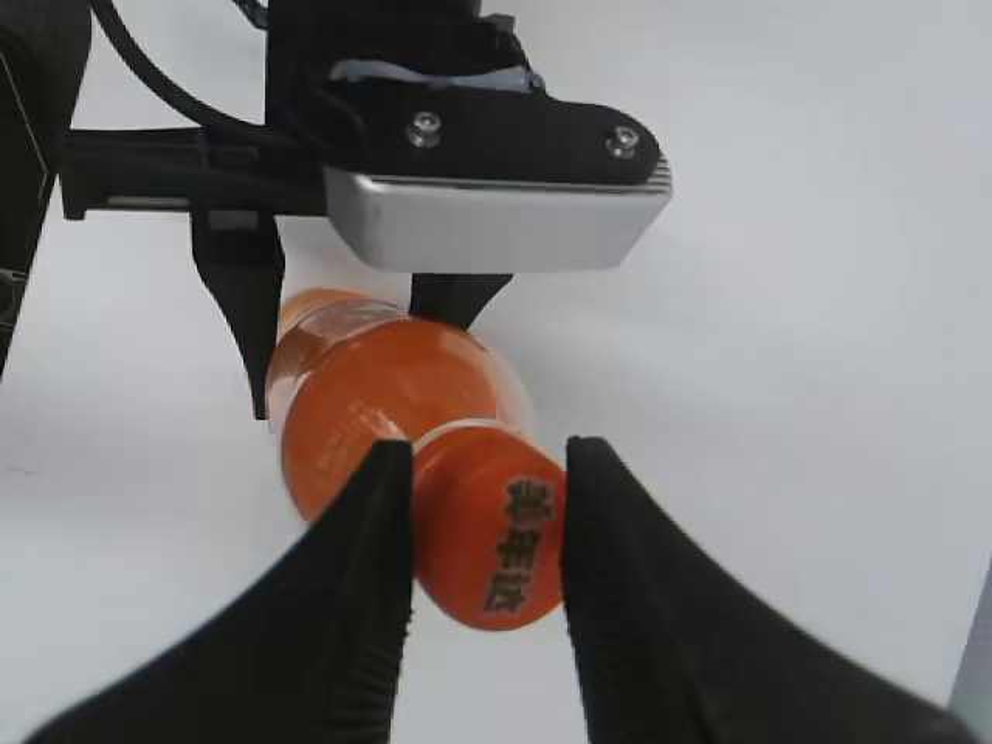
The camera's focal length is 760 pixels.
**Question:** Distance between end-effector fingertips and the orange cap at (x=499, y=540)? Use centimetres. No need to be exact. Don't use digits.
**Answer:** One centimetre.

